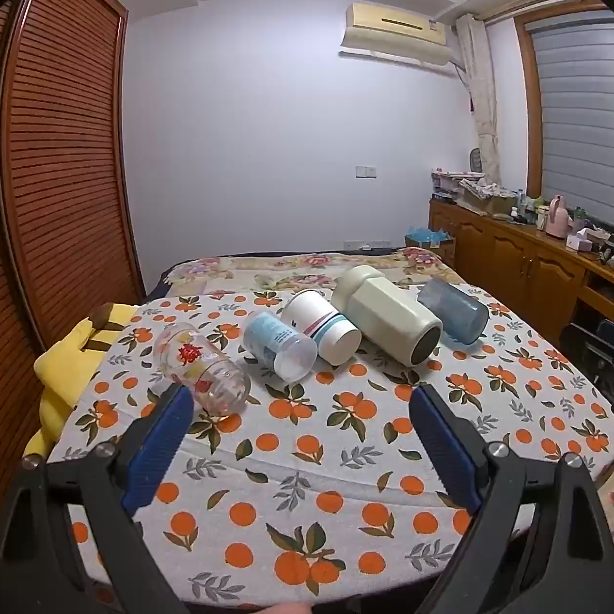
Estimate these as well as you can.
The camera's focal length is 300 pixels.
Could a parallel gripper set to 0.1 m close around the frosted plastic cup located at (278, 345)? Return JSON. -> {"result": true}
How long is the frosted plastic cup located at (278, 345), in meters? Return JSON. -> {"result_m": 0.089}
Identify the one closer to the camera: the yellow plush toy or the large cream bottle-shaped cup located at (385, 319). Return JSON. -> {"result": "large cream bottle-shaped cup"}
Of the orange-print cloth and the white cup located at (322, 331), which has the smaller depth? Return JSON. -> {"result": "orange-print cloth"}
